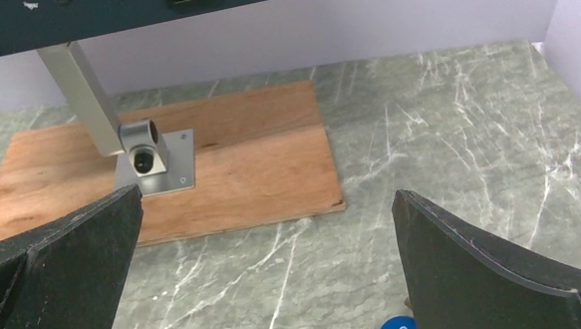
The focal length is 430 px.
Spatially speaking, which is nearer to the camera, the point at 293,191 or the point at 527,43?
the point at 293,191

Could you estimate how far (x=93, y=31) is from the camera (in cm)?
25.4

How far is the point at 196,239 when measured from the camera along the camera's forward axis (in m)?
0.48

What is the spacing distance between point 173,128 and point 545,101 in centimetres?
49.3

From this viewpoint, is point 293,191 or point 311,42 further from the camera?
point 311,42

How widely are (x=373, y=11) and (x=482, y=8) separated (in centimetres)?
15.8

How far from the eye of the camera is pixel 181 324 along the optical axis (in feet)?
1.39

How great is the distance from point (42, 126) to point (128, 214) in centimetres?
60.3

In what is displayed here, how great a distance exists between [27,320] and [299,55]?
0.60m

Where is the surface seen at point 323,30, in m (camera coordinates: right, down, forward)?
(0.047, -0.195, 0.622)

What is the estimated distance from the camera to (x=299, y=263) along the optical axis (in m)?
0.45

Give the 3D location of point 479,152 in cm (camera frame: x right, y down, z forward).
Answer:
(22.6, -1.5, 52.1)

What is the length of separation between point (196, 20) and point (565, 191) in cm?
50.4

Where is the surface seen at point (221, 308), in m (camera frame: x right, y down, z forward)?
(-0.068, 0.141, 0.430)

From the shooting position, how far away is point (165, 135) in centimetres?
57.4

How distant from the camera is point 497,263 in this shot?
8.4 cm

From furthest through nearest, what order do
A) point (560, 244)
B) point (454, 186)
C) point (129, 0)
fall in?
point (454, 186)
point (560, 244)
point (129, 0)

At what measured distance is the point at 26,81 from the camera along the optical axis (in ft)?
2.11

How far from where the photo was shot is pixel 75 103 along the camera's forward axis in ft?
1.44

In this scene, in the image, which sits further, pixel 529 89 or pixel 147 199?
pixel 529 89

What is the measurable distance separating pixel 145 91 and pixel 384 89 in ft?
1.19

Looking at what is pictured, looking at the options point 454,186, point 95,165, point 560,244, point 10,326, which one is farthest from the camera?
point 95,165

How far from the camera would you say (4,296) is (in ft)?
0.25
